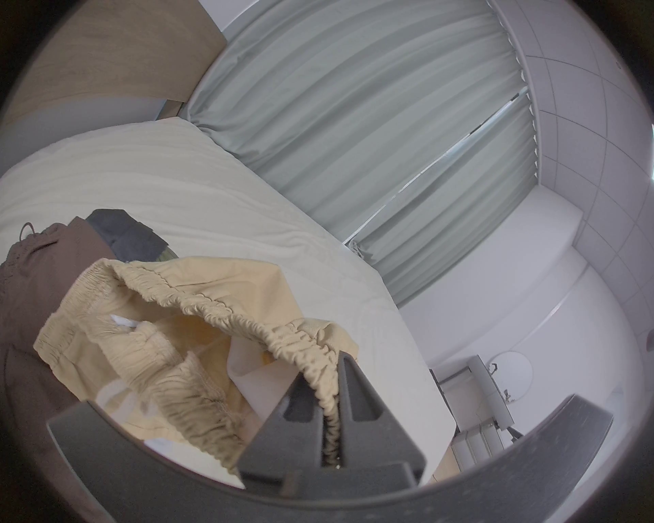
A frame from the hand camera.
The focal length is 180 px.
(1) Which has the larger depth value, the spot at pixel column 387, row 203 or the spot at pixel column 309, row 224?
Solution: spot at pixel column 387, row 203
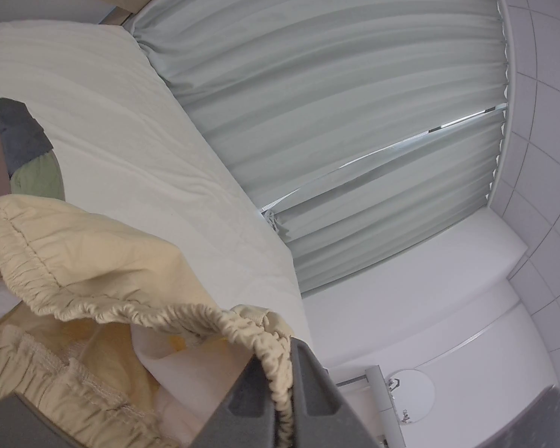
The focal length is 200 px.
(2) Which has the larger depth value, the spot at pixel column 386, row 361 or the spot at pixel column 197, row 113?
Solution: spot at pixel column 386, row 361
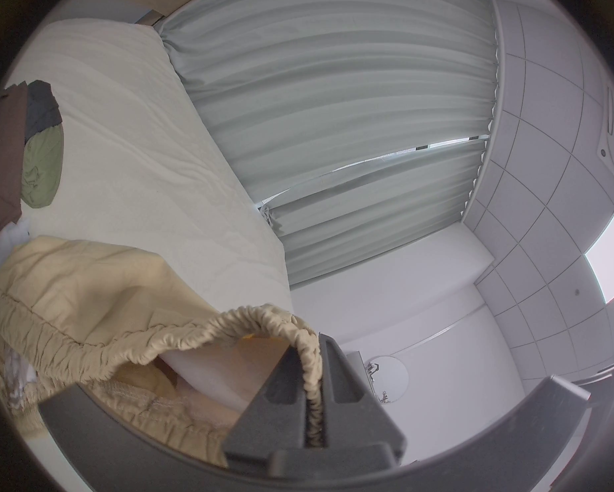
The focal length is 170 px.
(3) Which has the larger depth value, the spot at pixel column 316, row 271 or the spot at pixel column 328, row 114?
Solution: spot at pixel column 316, row 271
